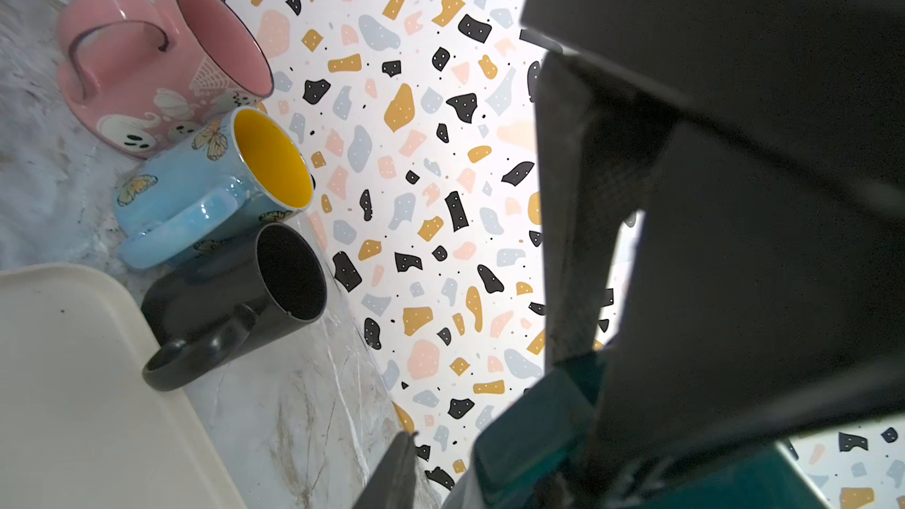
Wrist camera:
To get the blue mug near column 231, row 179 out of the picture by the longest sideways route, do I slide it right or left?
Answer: right
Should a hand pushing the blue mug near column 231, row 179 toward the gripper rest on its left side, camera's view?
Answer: yes
